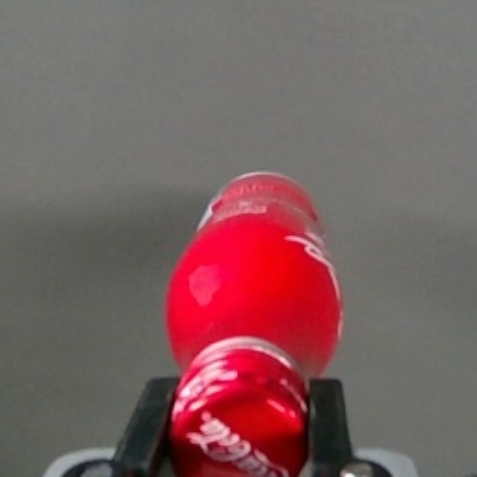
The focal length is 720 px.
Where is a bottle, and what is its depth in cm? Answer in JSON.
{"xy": [253, 284], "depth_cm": 17.1}
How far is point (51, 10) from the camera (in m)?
0.434
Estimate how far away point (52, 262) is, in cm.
46.3
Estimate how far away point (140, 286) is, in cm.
46.6
